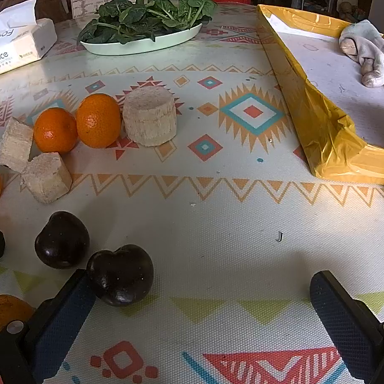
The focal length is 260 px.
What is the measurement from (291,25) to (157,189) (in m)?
0.341

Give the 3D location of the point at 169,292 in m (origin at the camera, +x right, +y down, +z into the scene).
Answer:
(-0.011, 0.046, 0.111)

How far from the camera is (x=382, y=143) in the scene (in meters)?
0.169

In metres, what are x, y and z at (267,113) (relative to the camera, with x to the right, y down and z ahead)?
(0.058, -0.062, 0.189)

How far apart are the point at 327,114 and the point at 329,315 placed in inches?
4.11

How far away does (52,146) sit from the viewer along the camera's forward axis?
0.150m

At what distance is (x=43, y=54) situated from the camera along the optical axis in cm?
31.0

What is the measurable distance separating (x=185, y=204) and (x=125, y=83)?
0.152 meters

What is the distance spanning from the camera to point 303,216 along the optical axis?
132 mm

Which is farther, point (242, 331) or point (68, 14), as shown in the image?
point (68, 14)

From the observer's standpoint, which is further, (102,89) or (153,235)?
(102,89)

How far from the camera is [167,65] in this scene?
24.6 centimetres

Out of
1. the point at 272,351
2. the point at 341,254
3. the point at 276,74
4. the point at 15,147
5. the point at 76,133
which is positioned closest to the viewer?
the point at 272,351

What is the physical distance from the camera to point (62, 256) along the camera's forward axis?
10.4 cm

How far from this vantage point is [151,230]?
13.1 centimetres

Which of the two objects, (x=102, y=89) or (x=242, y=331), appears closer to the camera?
(x=242, y=331)

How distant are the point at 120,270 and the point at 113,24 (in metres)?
0.307

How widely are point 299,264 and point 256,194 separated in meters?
0.047

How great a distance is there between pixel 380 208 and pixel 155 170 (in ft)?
0.479

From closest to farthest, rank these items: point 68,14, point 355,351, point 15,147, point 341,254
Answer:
point 355,351 → point 341,254 → point 15,147 → point 68,14

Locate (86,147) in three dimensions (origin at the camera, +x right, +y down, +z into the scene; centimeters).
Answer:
(-7.6, -3.2, 17.3)

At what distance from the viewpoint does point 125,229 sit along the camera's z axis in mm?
132

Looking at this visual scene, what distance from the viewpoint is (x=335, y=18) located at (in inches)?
11.44
